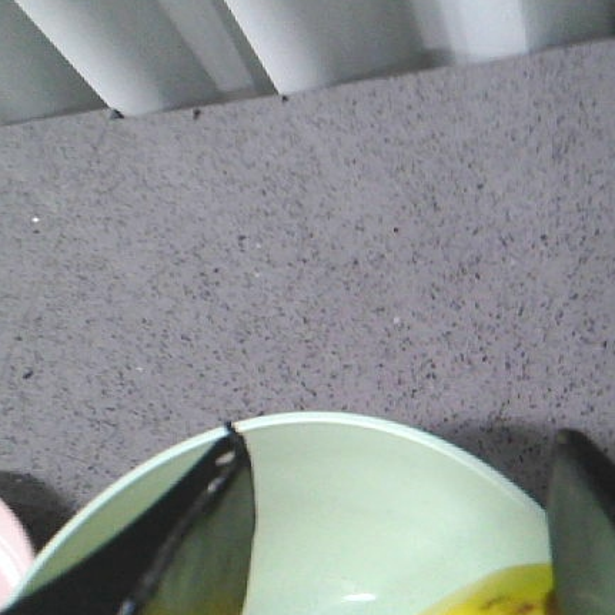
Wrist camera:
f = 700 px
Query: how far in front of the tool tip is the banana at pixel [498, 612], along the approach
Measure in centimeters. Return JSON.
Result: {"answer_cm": 2.1}
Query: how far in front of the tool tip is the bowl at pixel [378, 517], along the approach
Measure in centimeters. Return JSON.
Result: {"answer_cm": 9.4}
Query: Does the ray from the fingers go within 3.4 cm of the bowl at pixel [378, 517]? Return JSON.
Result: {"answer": false}
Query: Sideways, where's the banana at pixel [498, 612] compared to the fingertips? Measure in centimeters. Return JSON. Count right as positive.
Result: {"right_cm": 2.3}
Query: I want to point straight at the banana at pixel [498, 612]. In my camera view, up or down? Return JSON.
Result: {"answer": "down"}
